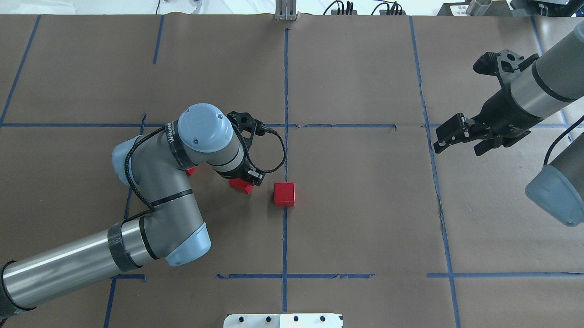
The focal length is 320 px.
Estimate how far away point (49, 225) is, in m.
0.792
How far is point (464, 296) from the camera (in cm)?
74.4
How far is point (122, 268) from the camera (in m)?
0.495
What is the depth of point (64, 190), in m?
0.824
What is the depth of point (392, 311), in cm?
73.2
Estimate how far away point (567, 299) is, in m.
0.745
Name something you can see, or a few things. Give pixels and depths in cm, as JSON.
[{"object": "aluminium frame post", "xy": [285, 10], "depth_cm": 99.0}, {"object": "metal cup", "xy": [477, 7], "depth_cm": 107.6}]
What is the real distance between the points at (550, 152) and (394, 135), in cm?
38.3
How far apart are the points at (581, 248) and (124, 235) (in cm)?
102.1
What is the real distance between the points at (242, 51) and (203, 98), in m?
0.197
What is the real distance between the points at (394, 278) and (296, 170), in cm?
35.7
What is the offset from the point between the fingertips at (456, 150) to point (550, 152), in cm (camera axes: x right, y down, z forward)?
12.2, 0.7, -8.0
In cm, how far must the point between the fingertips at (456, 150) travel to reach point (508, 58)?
18.7
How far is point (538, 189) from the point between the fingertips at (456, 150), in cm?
21.5
